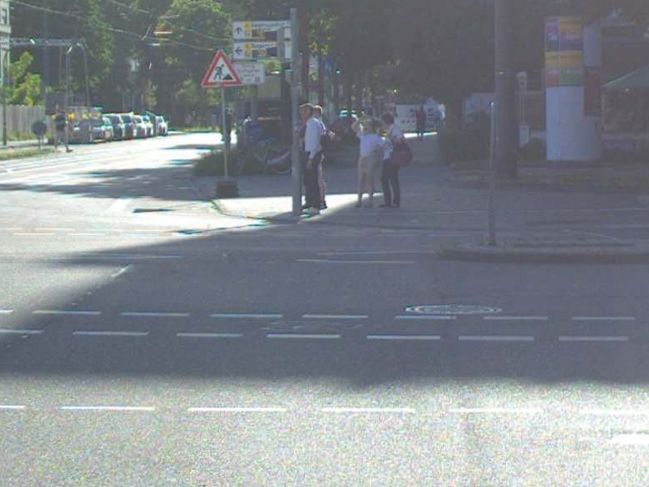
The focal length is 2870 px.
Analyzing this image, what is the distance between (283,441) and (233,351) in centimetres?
538

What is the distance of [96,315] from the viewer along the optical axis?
22.6m

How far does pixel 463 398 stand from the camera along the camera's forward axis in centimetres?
1648

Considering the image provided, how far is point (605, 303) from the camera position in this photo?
2397 cm

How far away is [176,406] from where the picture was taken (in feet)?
52.3

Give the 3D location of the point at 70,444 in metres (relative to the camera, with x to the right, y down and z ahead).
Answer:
(-1.24, 0.98, 14.16)

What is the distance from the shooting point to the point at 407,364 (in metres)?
18.6

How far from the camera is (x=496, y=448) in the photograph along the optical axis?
1402cm

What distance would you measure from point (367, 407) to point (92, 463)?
302cm

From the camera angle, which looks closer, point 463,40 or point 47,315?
point 47,315

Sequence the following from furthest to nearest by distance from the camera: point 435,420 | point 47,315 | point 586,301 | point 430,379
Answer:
point 586,301
point 47,315
point 430,379
point 435,420

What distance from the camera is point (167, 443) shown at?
14.3m

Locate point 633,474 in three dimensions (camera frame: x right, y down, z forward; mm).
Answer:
(1411, 1050, 13062)

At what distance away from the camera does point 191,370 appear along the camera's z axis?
18301mm

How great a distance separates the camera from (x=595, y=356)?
63.3ft

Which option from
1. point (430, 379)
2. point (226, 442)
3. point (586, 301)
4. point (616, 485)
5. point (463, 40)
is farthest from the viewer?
point (463, 40)

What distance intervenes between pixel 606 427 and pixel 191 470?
289 centimetres

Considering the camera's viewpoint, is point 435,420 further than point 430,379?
No

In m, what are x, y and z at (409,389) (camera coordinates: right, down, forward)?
(0.51, 0.87, 17.20)

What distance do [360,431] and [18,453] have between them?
1.90m

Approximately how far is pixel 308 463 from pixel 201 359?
5452 millimetres

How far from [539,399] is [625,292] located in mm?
8847

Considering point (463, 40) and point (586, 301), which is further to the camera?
point (463, 40)
